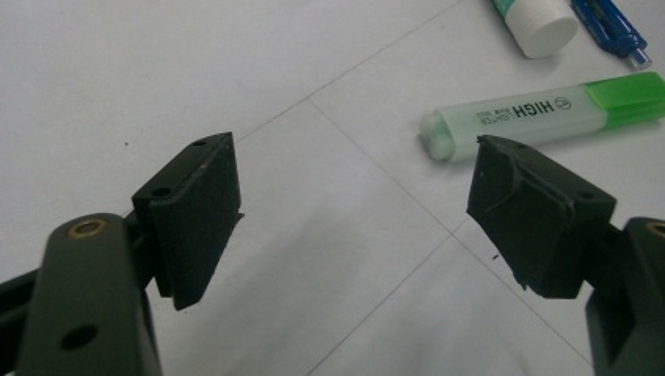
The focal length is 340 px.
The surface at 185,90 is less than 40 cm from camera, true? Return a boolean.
true
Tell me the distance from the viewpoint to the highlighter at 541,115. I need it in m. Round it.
0.15 m
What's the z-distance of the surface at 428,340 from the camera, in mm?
119 mm
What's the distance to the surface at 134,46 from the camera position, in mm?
182 mm
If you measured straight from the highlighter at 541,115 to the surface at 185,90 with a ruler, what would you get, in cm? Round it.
17 cm
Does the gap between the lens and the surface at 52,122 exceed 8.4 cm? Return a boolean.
true
